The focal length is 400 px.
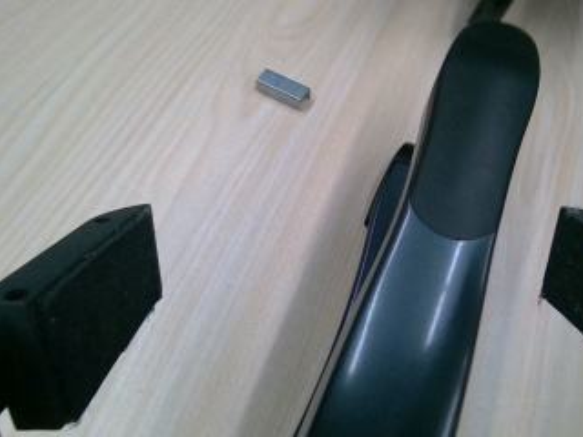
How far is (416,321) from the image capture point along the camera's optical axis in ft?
0.344

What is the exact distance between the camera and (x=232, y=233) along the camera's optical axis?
216 millimetres

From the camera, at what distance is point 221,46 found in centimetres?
28.6

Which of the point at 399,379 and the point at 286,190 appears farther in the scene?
the point at 286,190

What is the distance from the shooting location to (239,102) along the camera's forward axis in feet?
0.854

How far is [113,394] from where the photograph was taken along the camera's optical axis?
0.181 m

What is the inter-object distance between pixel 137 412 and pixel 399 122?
213 millimetres

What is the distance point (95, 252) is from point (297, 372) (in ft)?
0.430

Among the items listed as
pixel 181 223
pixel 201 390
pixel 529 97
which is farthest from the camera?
pixel 181 223

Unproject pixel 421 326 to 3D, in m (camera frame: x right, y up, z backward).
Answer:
(0.035, -0.029, -0.104)

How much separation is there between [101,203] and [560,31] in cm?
34.8

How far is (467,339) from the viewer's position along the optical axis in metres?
0.103

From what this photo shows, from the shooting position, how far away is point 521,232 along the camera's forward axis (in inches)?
8.29

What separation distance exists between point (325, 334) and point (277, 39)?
8.38 inches

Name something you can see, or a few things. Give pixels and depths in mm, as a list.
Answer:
- stapler [432,290]: 107 mm

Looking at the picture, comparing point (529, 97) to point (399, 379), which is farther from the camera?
point (529, 97)

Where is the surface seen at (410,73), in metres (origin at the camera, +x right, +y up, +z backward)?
(0.084, 0.101, -0.270)

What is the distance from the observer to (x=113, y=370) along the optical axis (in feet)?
0.610
